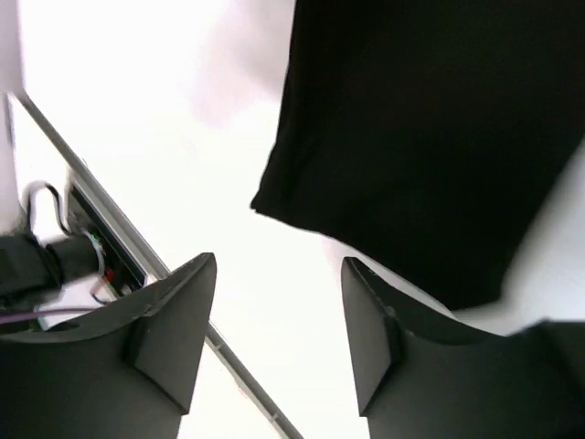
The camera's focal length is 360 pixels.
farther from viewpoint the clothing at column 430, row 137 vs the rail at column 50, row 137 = rail
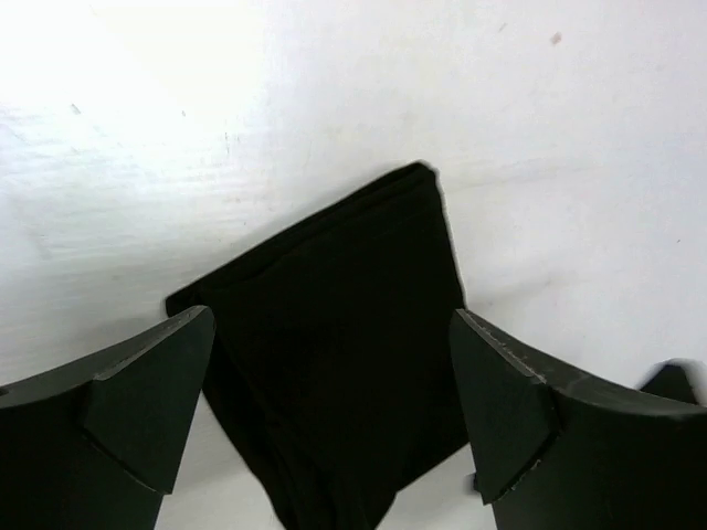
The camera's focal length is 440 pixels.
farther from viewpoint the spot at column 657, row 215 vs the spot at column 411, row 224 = spot at column 657, row 215
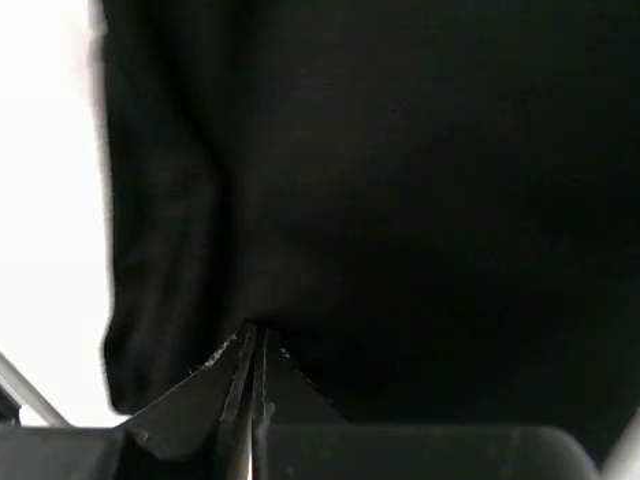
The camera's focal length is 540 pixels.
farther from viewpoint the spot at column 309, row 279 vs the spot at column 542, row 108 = spot at column 309, row 279
